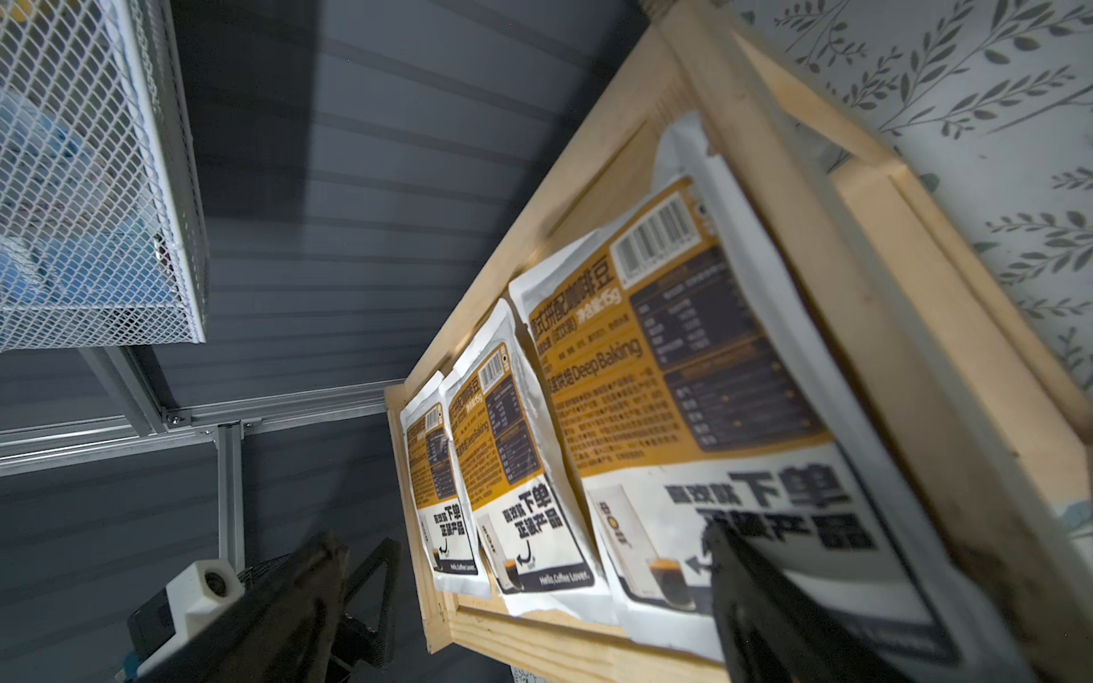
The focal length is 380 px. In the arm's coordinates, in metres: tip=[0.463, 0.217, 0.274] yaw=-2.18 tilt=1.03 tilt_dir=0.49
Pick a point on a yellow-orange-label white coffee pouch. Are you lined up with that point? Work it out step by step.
Yellow-orange-label white coffee pouch: pixel (711, 418)
Spot straight below the gripper: (638, 509)
Gap right in the image ≈ 0.023 m
Gap up in the image ≈ 0.032 m
Image right, in the arm's axes = (cos(yaw), sin(yaw)) = (cos(-2.18), sin(-2.18)) = (-0.572, -0.820)
Image up, in the arm's axes = (-sin(yaw), cos(yaw)) = (0.820, -0.572)
Move = gap right × image right + gap up × image up = 0.023 × (-0.572, -0.820) + 0.032 × (0.820, -0.572) = (0.013, -0.037) m
Target = tip + move = (0.463, 0.217) + (0.013, -0.037) = (0.476, 0.180) m
Length of the move = √(0.013² + (-0.037)²) = 0.039 m
Lined up (within 0.02 m)? 0.039 ≥ 0.02, so no
